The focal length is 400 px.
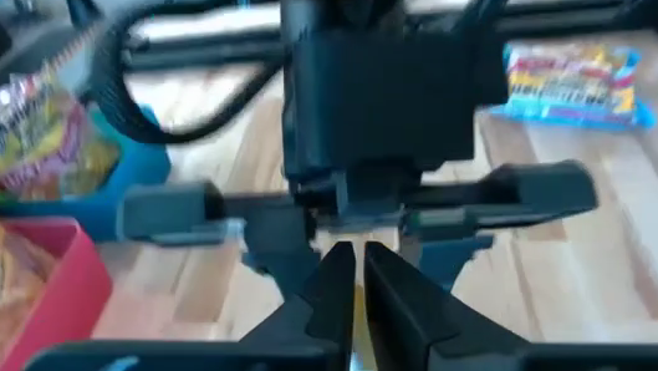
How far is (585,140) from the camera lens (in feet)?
1.228

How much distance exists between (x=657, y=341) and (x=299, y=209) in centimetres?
25.4

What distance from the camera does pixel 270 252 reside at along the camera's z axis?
14.2 centimetres

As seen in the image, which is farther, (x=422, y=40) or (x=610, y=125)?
(x=610, y=125)

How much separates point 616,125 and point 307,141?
1.225ft

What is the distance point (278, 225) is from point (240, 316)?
7.21 inches

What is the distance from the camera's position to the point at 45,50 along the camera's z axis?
2.817m

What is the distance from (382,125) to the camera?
10.7 centimetres

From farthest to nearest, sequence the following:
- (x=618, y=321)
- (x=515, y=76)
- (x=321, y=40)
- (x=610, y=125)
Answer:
(x=515, y=76) → (x=610, y=125) → (x=618, y=321) → (x=321, y=40)

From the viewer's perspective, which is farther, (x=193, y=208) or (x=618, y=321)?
(x=618, y=321)

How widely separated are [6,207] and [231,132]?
0.220 meters

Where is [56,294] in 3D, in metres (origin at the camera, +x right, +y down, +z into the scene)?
(-0.186, 0.074, 0.270)

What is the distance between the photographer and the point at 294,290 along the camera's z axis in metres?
0.152

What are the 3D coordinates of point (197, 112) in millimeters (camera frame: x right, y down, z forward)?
(-164, -90, 501)

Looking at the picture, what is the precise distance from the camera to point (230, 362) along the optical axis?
0.114 feet

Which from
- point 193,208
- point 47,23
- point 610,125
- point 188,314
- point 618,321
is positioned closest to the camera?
point 193,208

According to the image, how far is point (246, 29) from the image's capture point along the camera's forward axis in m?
0.610

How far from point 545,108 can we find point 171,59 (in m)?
0.488

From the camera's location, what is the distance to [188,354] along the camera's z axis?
3.4cm

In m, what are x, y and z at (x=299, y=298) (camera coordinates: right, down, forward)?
(-0.005, 0.020, 0.071)

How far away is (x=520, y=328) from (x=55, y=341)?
0.315m

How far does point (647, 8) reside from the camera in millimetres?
467
